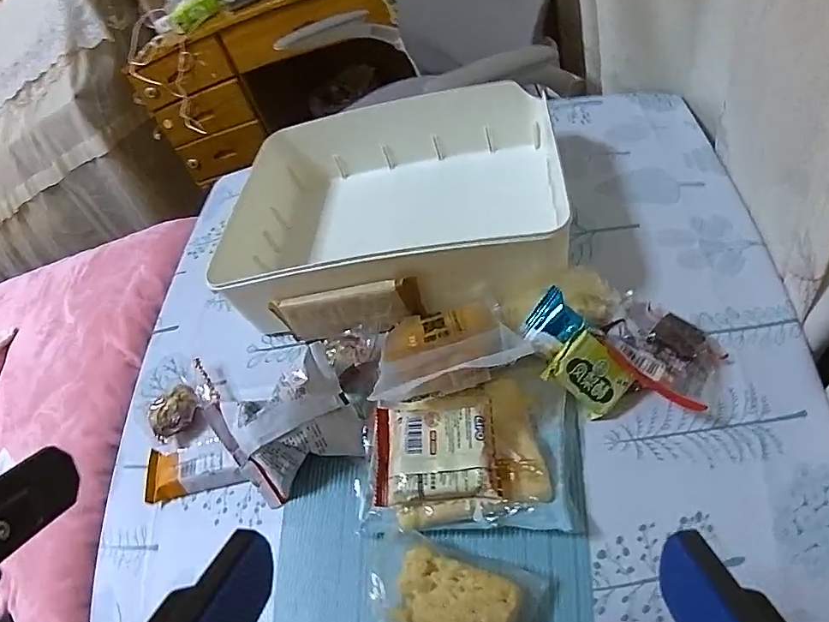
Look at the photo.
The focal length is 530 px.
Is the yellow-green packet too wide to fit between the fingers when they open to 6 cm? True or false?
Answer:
False.
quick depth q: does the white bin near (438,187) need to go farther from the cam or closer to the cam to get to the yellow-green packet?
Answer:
closer
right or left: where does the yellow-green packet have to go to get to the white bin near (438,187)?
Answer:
left
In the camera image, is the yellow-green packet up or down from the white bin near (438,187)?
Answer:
down
